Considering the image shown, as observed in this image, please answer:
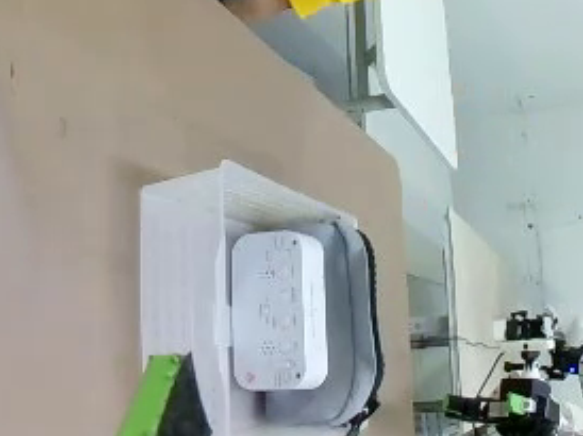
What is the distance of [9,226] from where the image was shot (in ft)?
1.418

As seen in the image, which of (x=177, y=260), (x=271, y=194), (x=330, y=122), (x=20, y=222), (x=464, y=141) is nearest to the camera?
(x=20, y=222)

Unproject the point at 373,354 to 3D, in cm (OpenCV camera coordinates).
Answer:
(7.2, 12.3, 68.7)

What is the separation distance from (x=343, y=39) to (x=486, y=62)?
1.740 meters

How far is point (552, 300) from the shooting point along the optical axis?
3196 millimetres

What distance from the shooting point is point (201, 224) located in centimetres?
53.0

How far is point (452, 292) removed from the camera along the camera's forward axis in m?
1.947

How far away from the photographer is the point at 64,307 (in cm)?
47.0

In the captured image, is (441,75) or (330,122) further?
(441,75)

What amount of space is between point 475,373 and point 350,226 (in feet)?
4.889

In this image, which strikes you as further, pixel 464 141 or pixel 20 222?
pixel 464 141

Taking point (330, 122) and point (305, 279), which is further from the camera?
point (330, 122)

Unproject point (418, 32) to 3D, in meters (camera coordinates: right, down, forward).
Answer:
(0.274, -0.401, 1.626)

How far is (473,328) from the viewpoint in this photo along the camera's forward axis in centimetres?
207.9

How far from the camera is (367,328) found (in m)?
0.690

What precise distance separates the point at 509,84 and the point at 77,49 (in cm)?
297.1

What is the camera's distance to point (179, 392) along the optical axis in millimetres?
132

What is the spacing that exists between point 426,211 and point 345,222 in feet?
4.070

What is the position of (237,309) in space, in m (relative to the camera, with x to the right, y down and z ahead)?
(-0.047, 0.080, 0.667)

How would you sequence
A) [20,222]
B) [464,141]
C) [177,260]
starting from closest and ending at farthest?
[20,222] → [177,260] → [464,141]

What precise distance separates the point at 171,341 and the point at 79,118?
165mm

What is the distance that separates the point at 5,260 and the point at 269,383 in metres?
0.288

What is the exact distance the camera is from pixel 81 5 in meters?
0.506
